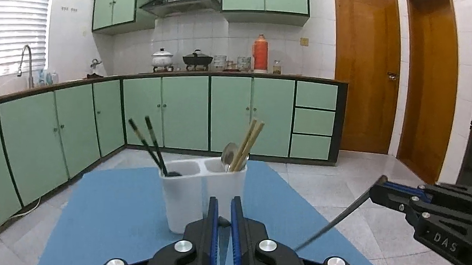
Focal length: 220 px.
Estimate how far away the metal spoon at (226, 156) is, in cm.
43.1
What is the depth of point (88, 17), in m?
1.863
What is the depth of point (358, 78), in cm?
204.7
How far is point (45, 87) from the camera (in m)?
1.099
